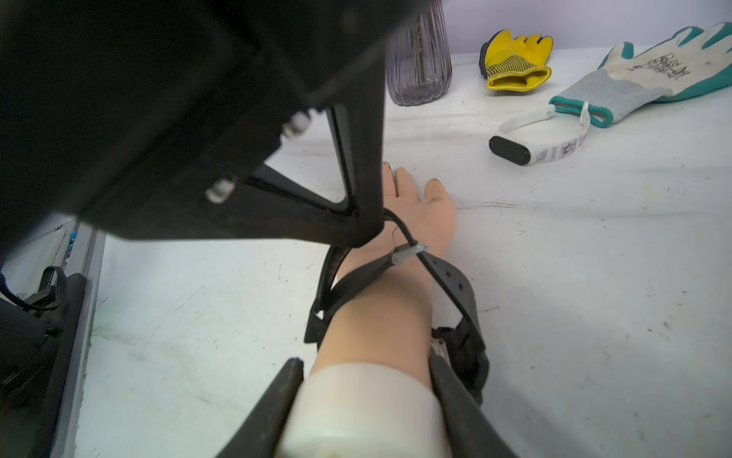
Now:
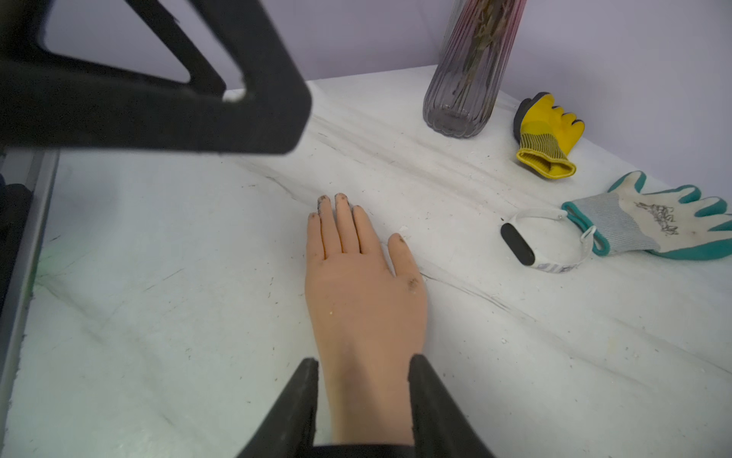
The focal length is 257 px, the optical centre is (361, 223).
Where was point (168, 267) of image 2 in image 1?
[192, 288]
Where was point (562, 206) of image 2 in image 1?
[548, 104]
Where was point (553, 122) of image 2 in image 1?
[516, 47]
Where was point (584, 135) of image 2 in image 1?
[555, 47]
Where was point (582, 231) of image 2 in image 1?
[578, 115]
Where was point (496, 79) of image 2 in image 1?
[440, 34]
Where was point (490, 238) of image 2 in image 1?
[482, 159]
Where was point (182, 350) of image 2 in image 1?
[210, 344]
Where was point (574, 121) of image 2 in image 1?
[540, 39]
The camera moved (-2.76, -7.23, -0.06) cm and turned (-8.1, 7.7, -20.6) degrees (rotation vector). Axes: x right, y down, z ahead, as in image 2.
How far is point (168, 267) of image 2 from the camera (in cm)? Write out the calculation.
In image 1: (192, 288)
Lens distortion: small
Corrected for the turn = (192, 288) rotated by (8.1, -7.7, 20.6) degrees = (133, 180)
Disparity in y = 180 - 267 = -87 px
Pixels from centre = 180 - 223 = -43 px
Depth = (focal length * move down - pixels from centre * move ahead) / disparity = (257 * (-7.23) - (-43) * (-0.06)) / (-87) = (-1858.11 - 2.58) / (-87) = -1860.69 / (-87) = 21.4 cm
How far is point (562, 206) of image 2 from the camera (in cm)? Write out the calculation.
In image 1: (548, 104)
Lens distortion: small, but non-square pixels can throw off triangulation
Depth by eye ~ 30.9 cm
